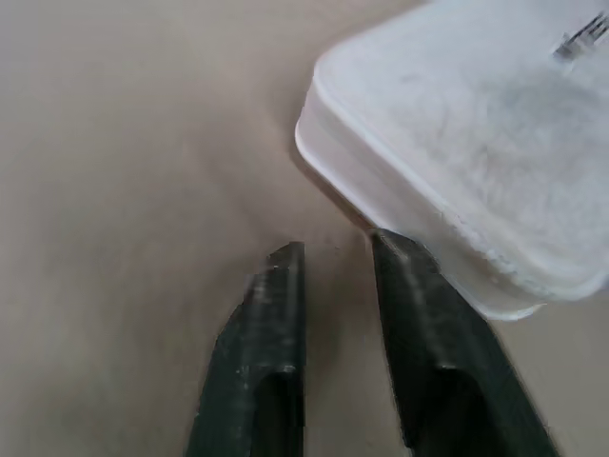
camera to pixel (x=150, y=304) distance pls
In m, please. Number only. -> 0.092
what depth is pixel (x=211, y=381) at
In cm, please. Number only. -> 5.8
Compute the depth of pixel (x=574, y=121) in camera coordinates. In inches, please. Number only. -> 4.1
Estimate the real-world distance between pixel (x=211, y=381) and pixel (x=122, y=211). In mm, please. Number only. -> 64
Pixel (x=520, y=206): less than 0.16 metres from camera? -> Yes.
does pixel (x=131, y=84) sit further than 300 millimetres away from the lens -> No.
